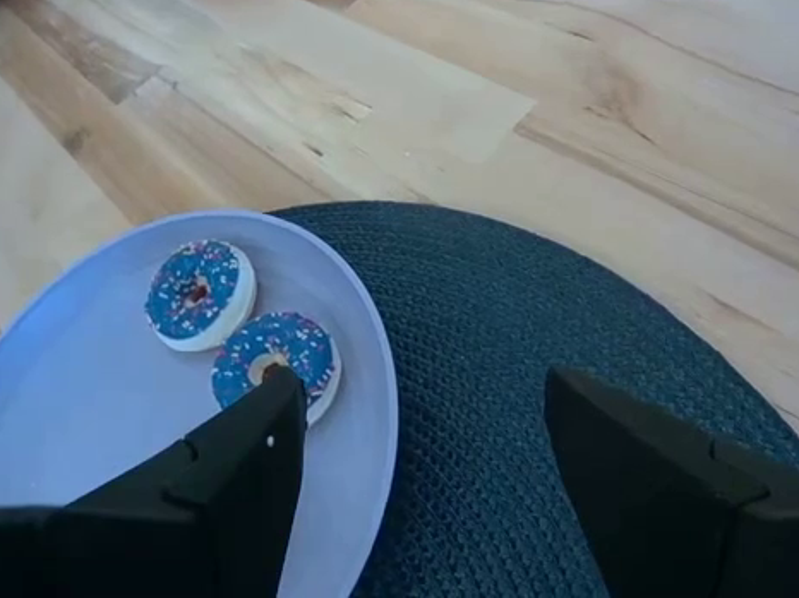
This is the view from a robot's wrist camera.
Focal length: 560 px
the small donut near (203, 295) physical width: 4.7 centimetres
